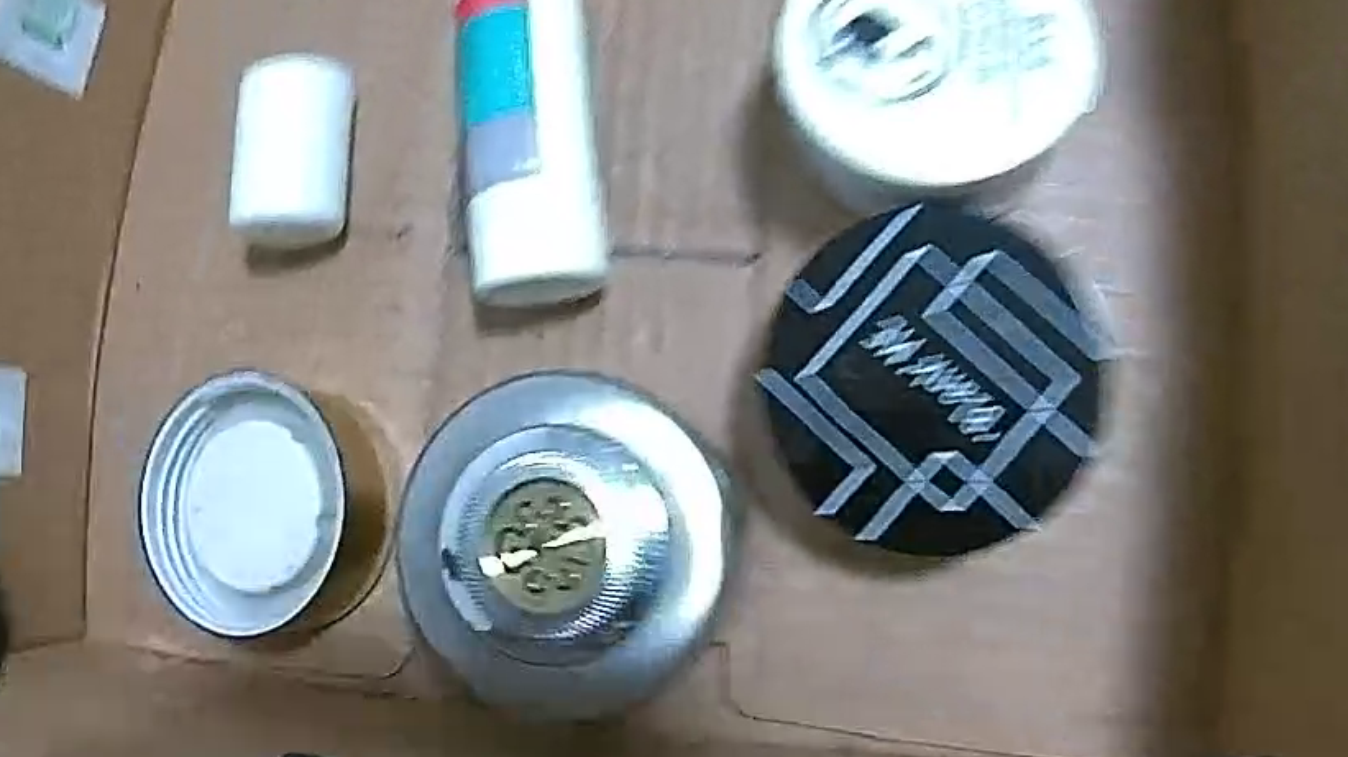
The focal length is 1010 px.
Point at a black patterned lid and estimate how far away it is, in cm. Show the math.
Location: (933, 383)
Edge pixels: (867, 220), (1000, 544)
Apparent size = sqrt((1000 - 867)^2 + (544 - 220)^2) = 350 px
Real size ≈ 6.8 cm
Distance from the camera = focal length * real size / apparent size = 1010 * 6.8 / 350 = 19.6 cm
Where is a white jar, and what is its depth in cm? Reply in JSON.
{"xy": [936, 46], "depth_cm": 18.4}
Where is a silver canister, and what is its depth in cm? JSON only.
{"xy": [563, 547], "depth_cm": 17.5}
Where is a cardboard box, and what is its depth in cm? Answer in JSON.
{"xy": [1343, 281], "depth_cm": 17.2}
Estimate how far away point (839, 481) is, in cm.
19.4
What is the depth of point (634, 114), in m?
0.229
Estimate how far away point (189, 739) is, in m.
0.173
